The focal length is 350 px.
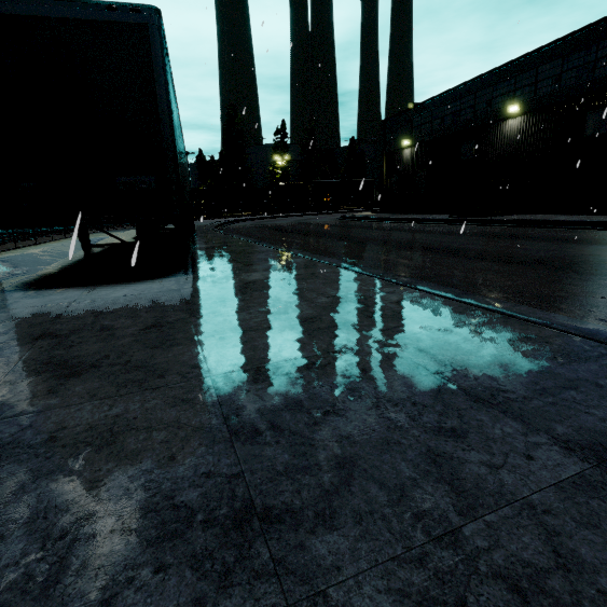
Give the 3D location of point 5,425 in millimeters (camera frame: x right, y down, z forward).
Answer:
(-1491, 607, 1683)

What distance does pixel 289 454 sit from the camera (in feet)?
4.75

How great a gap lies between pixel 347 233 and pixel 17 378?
14336 mm

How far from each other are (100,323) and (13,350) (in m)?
0.70

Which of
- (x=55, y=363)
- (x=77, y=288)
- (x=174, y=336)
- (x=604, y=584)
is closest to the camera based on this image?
(x=604, y=584)

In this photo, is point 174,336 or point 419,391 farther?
point 174,336

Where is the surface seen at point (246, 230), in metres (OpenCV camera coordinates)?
(-3.63, -4.66, 21.46)

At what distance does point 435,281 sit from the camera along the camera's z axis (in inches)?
219

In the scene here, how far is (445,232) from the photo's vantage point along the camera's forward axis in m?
13.8

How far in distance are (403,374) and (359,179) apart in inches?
2425

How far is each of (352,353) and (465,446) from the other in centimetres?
101

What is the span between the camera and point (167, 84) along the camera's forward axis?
4.80 metres

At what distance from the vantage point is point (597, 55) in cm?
1496

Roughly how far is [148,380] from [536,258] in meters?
7.83

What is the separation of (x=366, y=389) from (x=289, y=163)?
72072 millimetres

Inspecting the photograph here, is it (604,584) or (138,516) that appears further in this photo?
(138,516)

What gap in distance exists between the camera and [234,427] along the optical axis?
1.63 m

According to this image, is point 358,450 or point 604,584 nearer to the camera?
point 604,584

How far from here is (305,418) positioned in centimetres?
168

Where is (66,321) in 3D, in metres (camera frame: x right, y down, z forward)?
(-2.35, 0.18, 3.31)

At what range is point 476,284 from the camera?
5.31 metres

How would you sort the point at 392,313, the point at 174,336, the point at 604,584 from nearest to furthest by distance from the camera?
the point at 604,584 → the point at 174,336 → the point at 392,313

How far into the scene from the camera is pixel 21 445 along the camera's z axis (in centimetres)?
153
